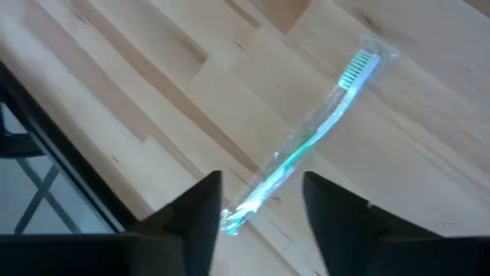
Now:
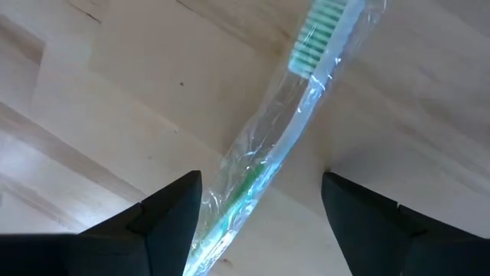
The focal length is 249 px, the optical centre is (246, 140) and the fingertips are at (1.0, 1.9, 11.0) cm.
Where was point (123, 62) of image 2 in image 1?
[249, 70]
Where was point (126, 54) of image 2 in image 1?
[252, 67]
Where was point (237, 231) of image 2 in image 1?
[294, 169]
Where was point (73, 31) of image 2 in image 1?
[227, 51]
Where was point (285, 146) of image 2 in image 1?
[329, 124]
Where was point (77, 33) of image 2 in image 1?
[229, 52]
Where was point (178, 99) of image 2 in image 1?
[273, 93]
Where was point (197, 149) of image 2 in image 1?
[279, 121]
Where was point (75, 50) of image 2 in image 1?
[225, 60]
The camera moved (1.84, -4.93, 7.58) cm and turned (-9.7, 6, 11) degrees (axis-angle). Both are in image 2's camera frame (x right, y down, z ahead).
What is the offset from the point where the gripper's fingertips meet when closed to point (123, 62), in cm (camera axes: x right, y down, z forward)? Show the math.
Match in image 1: (249, 70)
Lens distortion: small
Without the rotation = (249, 70) rotated by (9.7, -6, -11) degrees = (204, 25)
Disparity in x = 204 - 123 = 81 px
Pixels from centre = 204 - 246 = -42 px
Depth = (focal length * move right - pixels from centre * move ahead) / disparity = (249 * 1.84 - (-42) * 7.58) / 81 = (458.16 - (-318.36)) / 81 = 776.52 / 81 = 9.6 cm
Right of the camera = (x - centre x) * depth / focal length = (123 - 246) * 9.6 / 249 = -4.7 cm
Down from the camera = (y - centre y) * depth / focal length = (62 - 140) * 9.6 / 249 = -3.0 cm
Offset = (right, down, depth) - fingertips = (-4.7, -3.0, 9.6) - (1.0, 1.9, 11.0) = (-5.7, -4.9, -1.4) cm
Would closing now pinch that exact spot? no
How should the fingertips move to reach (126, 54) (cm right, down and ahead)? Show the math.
Match in image 1: (252, 67)
Lens distortion: small
Without the rotation = (252, 67) rotated by (9.7, -6, -11) degrees = (206, 21)
Disparity in x = 206 - 126 = 80 px
Pixels from centre = 206 - 246 = -40 px
Depth = (focal length * move right - pixels from centre * move ahead) / disparity = (249 * 1.84 - (-40) * 7.58) / 80 = (458.16 - (-303.2)) / 80 = 761.36 / 80 = 9.5 cm
Right of the camera = (x - centre x) * depth / focal length = (126 - 246) * 9.5 / 249 = -4.6 cm
Down from the camera = (y - centre y) * depth / focal length = (54 - 140) * 9.5 / 249 = -3.3 cm
Offset = (right, down, depth) - fingertips = (-4.6, -3.3, 9.5) - (1.0, 1.9, 11.0) = (-5.6, -5.2, -1.5) cm
Would closing now pinch that exact spot? no
